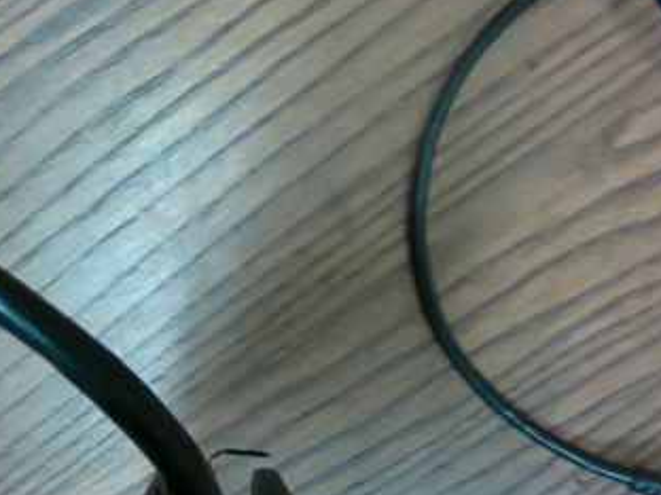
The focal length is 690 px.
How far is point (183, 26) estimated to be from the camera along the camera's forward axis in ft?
0.647

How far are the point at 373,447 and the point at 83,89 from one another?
13.7 centimetres

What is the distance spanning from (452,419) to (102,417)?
0.345 feet

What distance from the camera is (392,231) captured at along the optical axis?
8.20 inches

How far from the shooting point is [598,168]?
215 millimetres

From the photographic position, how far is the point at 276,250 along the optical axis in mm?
204

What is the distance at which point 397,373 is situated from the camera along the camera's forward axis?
21.0cm

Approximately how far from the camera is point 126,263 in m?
0.198

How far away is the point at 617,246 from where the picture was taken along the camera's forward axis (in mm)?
217

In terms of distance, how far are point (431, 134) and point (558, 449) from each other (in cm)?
10.1

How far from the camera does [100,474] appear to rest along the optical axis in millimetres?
199

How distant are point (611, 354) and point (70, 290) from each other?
0.163 m

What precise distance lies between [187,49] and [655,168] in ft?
0.469

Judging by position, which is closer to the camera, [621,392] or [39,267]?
[39,267]

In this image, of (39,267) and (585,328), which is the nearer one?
(39,267)

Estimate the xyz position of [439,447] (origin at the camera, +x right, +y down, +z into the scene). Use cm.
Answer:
(3.2, 6.0, 21.3)

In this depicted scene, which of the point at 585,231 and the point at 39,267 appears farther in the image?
the point at 585,231

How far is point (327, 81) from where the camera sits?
204 millimetres

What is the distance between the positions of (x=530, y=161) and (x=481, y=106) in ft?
0.072

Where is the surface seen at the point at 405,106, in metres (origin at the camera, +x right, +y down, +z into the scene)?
(0.021, -0.041, 0.207)

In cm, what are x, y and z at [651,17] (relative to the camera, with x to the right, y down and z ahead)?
(9.3, -6.8, 21.5)
